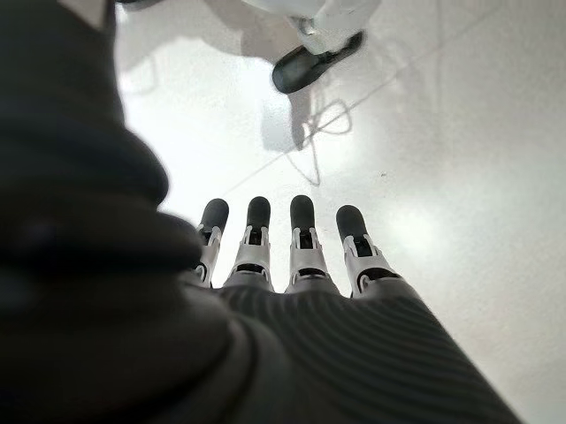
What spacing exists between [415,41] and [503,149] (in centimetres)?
23.8

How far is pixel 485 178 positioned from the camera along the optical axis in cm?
50.7

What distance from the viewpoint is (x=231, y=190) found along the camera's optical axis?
0.633 meters

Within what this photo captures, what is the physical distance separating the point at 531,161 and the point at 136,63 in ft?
2.473

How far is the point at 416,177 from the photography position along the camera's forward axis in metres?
0.534

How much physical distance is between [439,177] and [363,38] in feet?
0.936

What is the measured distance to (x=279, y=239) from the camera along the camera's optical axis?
646 millimetres

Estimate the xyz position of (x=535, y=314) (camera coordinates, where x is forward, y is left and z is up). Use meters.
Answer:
(0.573, -0.546, -0.241)

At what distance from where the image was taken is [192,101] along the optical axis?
590mm

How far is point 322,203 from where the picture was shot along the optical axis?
1.953ft

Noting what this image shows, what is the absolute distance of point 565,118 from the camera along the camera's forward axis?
1.464ft

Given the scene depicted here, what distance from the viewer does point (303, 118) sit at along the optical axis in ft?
1.794

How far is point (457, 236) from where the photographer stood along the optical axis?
21.86 inches

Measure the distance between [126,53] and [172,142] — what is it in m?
0.193

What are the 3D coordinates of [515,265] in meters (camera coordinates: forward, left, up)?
(0.548, -0.482, -0.135)

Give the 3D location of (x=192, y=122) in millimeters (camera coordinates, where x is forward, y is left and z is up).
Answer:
(604, 155, 159)

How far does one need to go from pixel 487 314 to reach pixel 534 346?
0.121 m

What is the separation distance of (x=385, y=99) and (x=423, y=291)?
0.413 metres
